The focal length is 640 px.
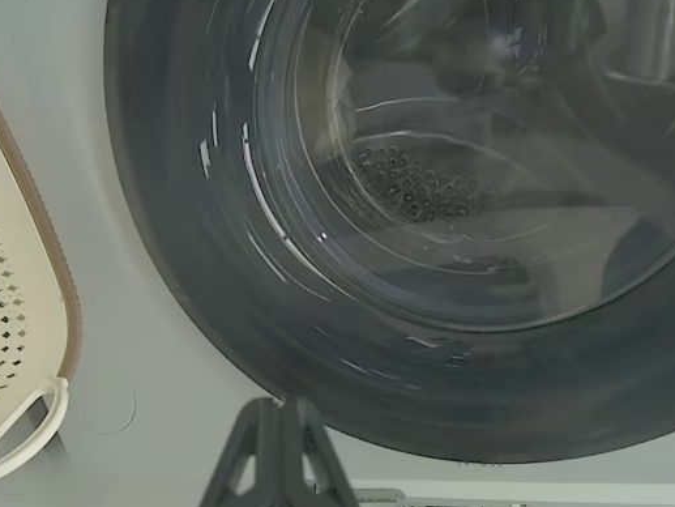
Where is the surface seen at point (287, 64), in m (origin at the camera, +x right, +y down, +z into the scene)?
(-0.035, -0.125, 0.441)

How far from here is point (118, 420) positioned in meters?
0.562

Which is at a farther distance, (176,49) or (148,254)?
(148,254)

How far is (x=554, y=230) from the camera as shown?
443 mm

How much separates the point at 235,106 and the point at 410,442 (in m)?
0.266

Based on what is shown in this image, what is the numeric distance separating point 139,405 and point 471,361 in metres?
0.296

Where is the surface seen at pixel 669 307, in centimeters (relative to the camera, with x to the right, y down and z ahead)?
(20.6, 3.5, 41.7)

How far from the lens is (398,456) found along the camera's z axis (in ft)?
1.710

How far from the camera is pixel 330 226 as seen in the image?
1.555 ft

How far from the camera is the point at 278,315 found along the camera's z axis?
1.487 feet

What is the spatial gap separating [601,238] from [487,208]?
74mm

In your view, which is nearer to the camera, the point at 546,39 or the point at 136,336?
the point at 546,39

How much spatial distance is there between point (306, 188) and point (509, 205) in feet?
0.463

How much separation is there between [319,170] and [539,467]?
28.2cm

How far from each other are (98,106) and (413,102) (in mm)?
219

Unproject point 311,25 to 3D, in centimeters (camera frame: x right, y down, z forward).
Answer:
(-1.8, -14.7, 43.1)

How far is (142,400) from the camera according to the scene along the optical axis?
548 mm

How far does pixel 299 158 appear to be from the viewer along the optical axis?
1.529 ft

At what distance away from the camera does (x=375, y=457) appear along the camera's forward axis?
52.1 centimetres

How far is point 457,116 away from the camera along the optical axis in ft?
1.450
